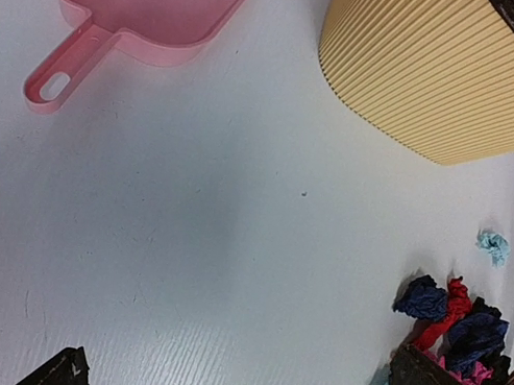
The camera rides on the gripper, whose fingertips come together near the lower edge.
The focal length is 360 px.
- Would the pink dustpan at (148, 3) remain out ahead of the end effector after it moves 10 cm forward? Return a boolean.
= True
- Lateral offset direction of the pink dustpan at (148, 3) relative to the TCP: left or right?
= left
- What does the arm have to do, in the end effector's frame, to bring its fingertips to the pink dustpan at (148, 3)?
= 7.4 cm to the left, then 11.6 cm up, then 23.3 cm forward
